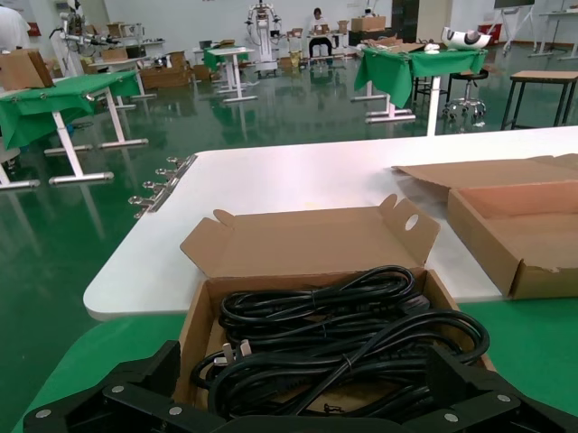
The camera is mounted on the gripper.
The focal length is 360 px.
If I'm looking through this camera, how far away is the spot at (124, 151) (meters)?
Approximately 3.97m.
As seen in the photo, which lies farther from the camera: the spot at (127, 224) or the spot at (350, 102)?
The spot at (350, 102).
how far is the spot at (79, 326) from the spot at (555, 338) in real life
[meters]
Approximately 1.79m.
Camera-wise, the spot at (555, 338) or the spot at (127, 30), which is closer?
The spot at (555, 338).
Need depth of the spot at (79, 326) from the camera. [meters]
Approximately 1.60m.
How far off is the spot at (452, 310) from whoever took this picture (meters)?
Approximately 0.30m.
